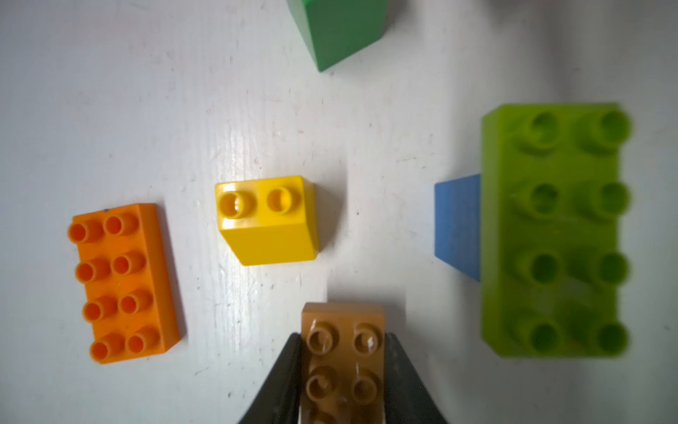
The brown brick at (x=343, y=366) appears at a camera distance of nine centimetres.
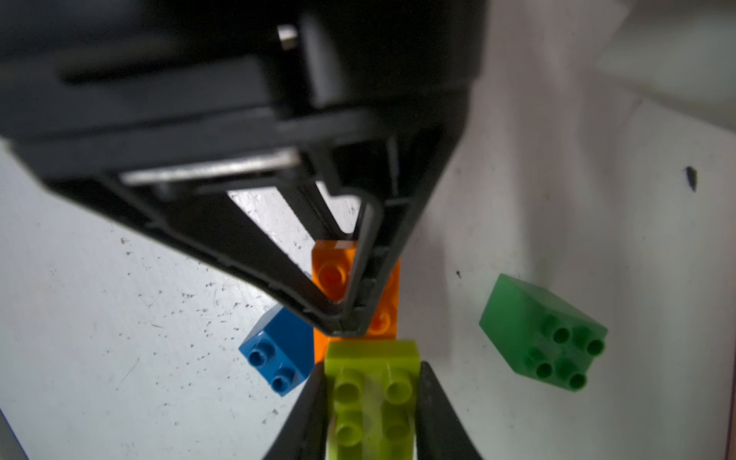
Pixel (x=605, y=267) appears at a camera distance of fifteen centimetres.
